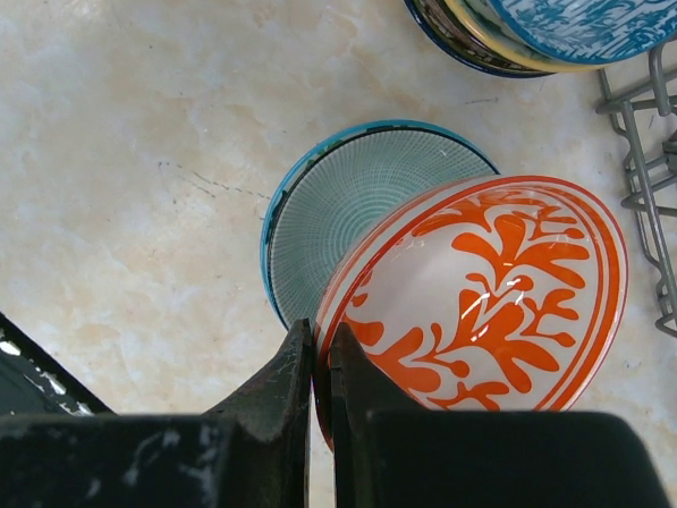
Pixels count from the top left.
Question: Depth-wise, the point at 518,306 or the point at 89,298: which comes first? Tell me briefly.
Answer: It looks like the point at 518,306 is nearer.

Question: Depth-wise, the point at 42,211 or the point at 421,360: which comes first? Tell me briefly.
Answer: It looks like the point at 421,360 is nearer.

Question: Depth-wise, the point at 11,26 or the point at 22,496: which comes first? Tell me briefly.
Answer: It looks like the point at 22,496 is nearer.

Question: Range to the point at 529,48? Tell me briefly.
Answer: 15.2 cm, roughly.

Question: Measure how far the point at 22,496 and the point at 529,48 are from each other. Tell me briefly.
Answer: About 17.3 cm.

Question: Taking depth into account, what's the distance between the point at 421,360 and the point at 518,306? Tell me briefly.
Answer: That's roughly 4.4 cm.

